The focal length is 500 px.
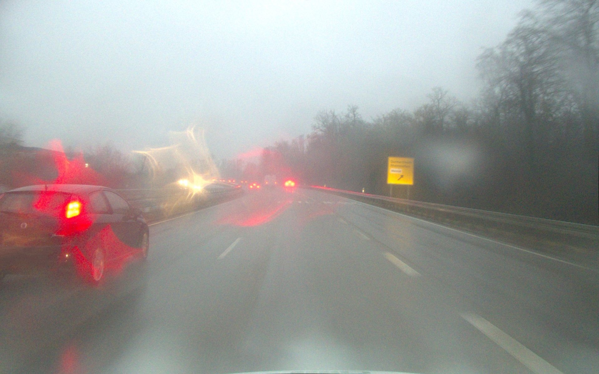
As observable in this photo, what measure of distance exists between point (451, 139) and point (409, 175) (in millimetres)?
4599

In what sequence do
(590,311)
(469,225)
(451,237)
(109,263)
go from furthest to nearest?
(451,237) > (469,225) > (109,263) > (590,311)

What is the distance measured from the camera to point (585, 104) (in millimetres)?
36487

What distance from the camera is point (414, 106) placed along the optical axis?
43111 mm

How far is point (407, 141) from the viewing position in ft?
143

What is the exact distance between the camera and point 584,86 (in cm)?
3671

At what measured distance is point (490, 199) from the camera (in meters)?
28.2

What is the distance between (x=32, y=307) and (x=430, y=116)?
4048cm

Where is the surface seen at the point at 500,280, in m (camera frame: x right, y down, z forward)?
(3.20, 1.51, 8.20)

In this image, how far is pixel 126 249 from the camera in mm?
8690

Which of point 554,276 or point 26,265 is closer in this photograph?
point 26,265

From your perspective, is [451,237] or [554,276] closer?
[554,276]

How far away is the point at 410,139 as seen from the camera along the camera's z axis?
4349 centimetres

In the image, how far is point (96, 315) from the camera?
234 inches

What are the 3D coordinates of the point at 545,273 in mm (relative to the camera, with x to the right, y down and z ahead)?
(4465, 1588, 9333)

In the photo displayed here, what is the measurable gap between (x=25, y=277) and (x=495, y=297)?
5.99 metres

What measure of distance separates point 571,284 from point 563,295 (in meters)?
1.08

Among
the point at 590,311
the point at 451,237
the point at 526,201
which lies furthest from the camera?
the point at 451,237

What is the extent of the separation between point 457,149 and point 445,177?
2.62 metres

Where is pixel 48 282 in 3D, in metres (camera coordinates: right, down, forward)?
(-2.97, 1.09, 5.85)

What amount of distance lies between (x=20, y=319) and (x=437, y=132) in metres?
40.7

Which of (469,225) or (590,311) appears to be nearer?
(590,311)

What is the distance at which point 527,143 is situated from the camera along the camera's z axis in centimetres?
5114
